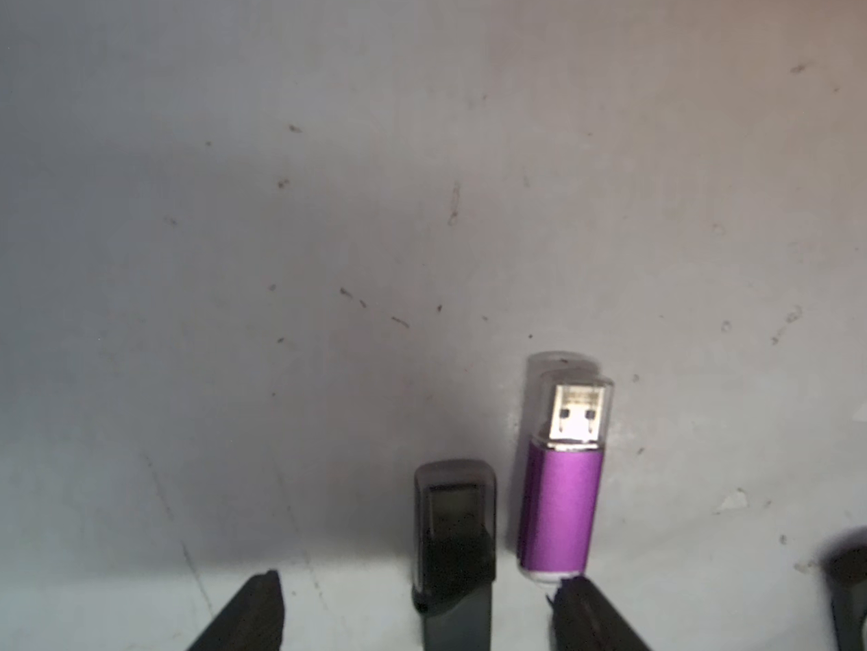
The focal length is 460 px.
I want to know the distance between the gripper fingertips and the capped black drive near <455, 564>. I need it in inches. Tell me briefly.
Answer:
The distance from the fingertips to the capped black drive near <455, 564> is 0.6 in.
